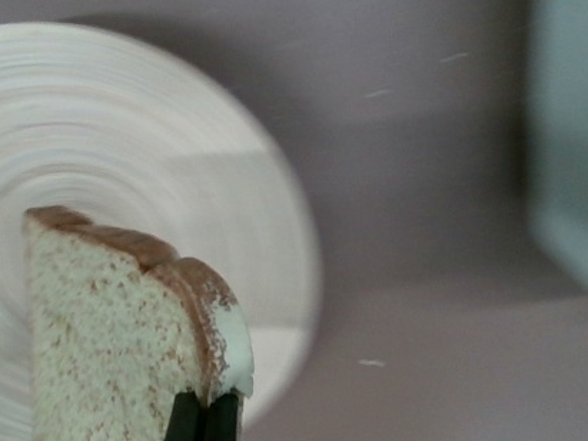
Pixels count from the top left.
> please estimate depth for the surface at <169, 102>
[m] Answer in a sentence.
As far as I can tell, the surface at <169, 102> is 0.298 metres from the camera.
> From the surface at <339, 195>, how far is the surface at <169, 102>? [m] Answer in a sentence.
The vector from the surface at <339, 195> to the surface at <169, 102> has a length of 0.125 metres.
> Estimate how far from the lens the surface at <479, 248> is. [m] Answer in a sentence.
Relative to the camera, the surface at <479, 248> sits at a depth of 0.380 metres.
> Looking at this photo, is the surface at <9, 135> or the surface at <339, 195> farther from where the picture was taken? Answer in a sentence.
For the surface at <9, 135> versus the surface at <339, 195>, the deeper object is the surface at <339, 195>.
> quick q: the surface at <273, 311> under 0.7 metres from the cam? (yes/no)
yes
